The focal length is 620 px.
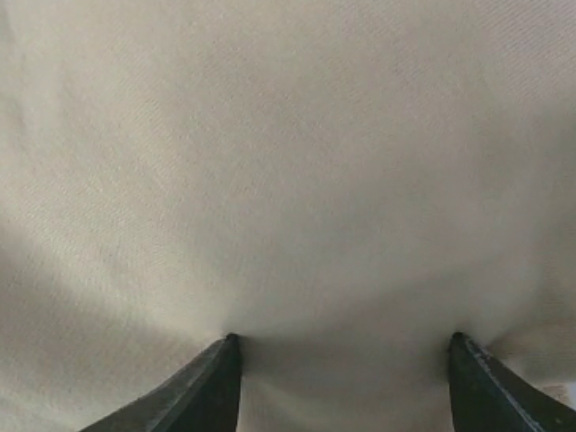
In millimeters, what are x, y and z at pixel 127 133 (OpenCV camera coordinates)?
(-33, -17, 134)

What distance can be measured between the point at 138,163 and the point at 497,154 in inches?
2.93

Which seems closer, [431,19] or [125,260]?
[431,19]

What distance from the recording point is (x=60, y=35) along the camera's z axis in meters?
0.13

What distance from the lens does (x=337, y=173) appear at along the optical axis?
128 mm

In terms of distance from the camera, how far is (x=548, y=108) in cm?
11.9

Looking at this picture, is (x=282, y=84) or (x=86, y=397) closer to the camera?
(x=282, y=84)

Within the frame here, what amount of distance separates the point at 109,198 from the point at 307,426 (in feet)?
0.23

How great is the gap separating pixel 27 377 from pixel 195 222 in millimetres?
55

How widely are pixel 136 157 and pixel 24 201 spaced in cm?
2.7

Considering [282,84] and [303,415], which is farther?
[303,415]

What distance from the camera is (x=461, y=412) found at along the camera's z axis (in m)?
0.13

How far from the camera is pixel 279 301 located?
13.7 cm

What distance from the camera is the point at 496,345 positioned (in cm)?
14.1

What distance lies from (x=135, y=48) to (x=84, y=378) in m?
0.07

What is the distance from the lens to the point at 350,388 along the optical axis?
0.473 ft

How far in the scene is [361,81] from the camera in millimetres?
124

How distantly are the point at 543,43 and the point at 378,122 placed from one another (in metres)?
0.04

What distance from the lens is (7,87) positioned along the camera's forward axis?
0.14m

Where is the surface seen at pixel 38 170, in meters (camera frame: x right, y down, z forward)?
(-0.053, -0.009, 0.138)

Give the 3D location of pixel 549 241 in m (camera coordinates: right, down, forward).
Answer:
(0.057, 0.005, 0.129)
